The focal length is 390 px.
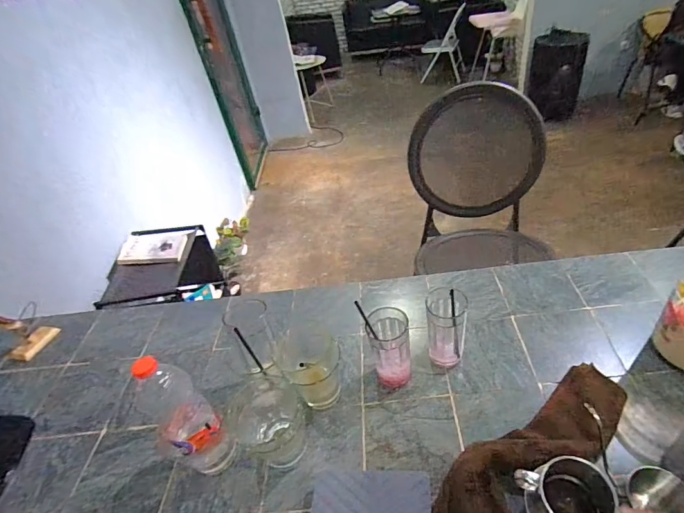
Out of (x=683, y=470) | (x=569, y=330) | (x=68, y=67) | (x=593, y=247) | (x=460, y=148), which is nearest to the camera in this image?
(x=683, y=470)

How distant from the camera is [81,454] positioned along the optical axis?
0.694 metres

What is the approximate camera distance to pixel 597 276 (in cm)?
77.1

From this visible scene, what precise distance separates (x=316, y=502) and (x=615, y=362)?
534 mm

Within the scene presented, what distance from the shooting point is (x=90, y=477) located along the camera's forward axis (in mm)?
664

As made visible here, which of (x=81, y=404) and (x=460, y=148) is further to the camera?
(x=460, y=148)

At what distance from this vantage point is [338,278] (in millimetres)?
2479

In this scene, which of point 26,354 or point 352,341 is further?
point 26,354

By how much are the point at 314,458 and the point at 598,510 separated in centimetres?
38.2

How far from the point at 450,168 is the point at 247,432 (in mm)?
982

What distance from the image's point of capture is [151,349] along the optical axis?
0.839 meters

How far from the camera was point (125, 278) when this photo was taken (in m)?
1.499

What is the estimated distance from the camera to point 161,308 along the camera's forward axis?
99.2cm

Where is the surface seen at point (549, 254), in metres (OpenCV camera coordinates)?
(0.621, -0.006, 1.086)

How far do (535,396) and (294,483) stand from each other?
1.309 feet

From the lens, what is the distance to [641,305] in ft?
2.250

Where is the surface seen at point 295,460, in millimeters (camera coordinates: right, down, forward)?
(-67, 311, 600)

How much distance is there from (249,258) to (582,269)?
230.9 centimetres

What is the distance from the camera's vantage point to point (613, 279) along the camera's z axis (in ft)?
2.484

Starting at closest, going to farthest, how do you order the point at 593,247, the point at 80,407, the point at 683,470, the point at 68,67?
1. the point at 683,470
2. the point at 80,407
3. the point at 68,67
4. the point at 593,247

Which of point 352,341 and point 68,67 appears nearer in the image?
point 352,341

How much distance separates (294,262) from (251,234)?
18.63 inches

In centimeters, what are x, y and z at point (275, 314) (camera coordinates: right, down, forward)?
(-13.8, 12.4, 85.1)
